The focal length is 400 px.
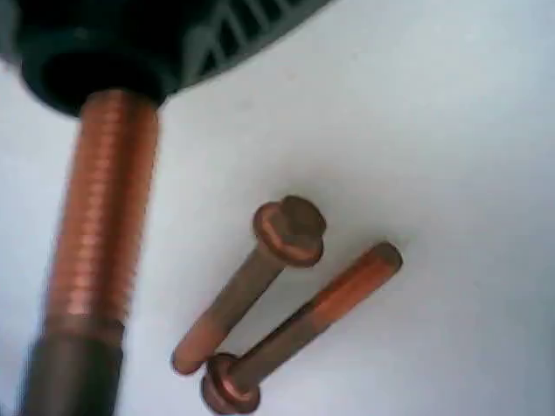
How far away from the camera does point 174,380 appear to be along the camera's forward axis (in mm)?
197

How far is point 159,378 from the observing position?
0.196 m

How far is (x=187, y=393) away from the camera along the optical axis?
0.197 metres

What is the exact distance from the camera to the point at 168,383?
0.644 ft

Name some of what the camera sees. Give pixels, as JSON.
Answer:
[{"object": "short black cylindrical sleeve", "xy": [80, 71]}]
